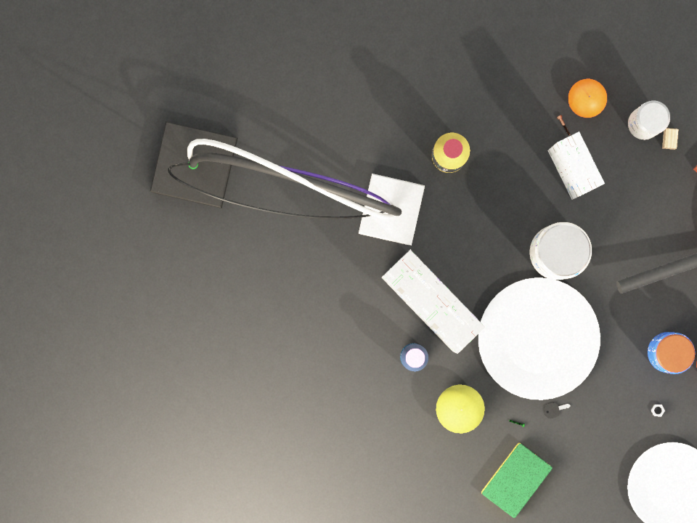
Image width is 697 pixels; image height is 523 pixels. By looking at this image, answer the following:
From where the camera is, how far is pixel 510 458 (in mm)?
3913

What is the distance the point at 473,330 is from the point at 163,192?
0.57m

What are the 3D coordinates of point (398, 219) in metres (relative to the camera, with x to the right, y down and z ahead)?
(0.082, -0.069, 3.916)

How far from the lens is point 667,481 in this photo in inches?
154.83

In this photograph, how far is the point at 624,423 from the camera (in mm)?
3939

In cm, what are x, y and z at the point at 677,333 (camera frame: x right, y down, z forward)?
(52.4, 11.4, 385.4)

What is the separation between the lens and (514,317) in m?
3.94

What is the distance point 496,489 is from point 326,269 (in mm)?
452

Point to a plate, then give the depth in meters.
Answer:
(539, 338), 3.939 meters

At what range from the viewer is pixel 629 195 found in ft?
12.95

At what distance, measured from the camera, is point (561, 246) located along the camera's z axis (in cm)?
379.9

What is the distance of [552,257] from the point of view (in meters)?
3.80

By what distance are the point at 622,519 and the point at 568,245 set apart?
478 mm

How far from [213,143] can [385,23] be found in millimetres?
374

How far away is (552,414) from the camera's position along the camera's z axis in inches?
155.00
